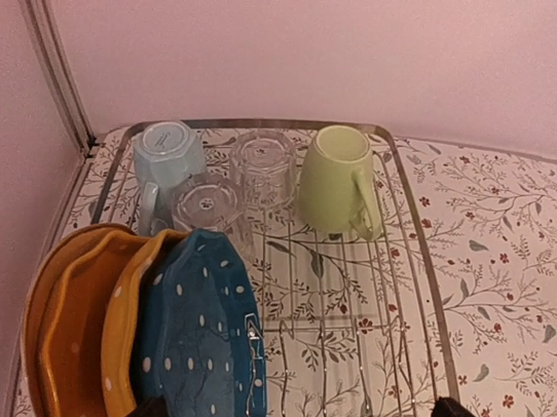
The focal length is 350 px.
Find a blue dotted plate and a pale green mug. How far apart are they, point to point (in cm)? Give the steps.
Blue dotted plate: pixel (197, 351), depth ~ 22.1 cm
Pale green mug: pixel (337, 202), depth ~ 35.5 cm
Offset across the image ~ 15.6 cm
Depth offset = 35.5 - 22.1 = 13.4 cm
Distance = sqrt(offset across the image**2 + depth offset**2) = sqrt(15.6**2 + 13.4**2) = 20.6 cm
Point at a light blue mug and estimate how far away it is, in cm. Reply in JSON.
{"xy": [169, 154], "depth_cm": 30.3}
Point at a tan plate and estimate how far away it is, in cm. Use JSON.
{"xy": [70, 353], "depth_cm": 16.4}
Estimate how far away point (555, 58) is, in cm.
41.5
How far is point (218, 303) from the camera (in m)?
0.284
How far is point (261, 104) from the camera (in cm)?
51.6
